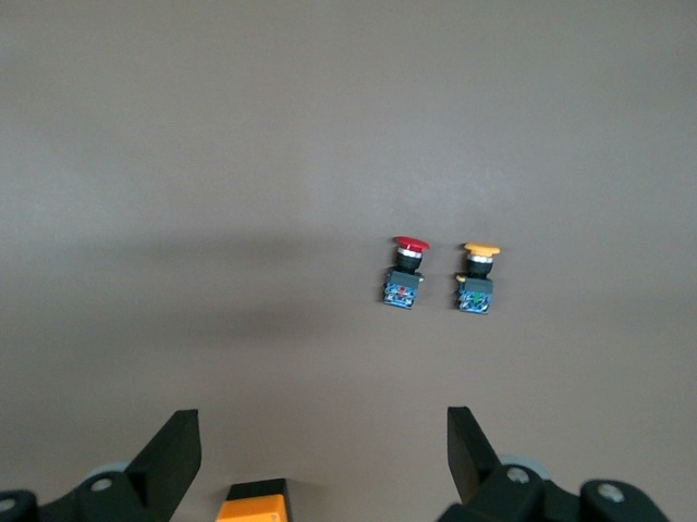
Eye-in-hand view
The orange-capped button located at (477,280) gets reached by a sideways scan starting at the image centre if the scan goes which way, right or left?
right
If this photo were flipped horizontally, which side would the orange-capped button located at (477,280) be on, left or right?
left
